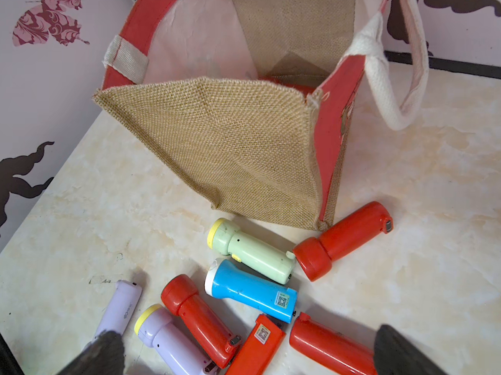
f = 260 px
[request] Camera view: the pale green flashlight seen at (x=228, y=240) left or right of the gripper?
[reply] Left
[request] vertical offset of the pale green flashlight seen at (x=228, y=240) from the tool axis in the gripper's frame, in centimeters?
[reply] Down: 11.7 cm
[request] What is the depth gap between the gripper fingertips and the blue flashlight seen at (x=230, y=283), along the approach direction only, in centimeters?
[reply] 18.6 cm
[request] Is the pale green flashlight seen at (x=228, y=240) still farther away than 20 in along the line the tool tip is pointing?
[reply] Nope
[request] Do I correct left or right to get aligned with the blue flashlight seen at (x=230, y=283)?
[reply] Left
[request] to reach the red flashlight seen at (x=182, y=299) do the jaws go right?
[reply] Nope
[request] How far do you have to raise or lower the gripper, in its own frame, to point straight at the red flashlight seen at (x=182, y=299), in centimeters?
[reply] Down: 17.9 cm
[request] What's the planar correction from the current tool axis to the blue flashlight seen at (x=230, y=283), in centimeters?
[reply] Left: 2.4 cm / down: 15.1 cm
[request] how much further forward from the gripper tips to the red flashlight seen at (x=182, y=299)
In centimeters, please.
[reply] 18.8 cm
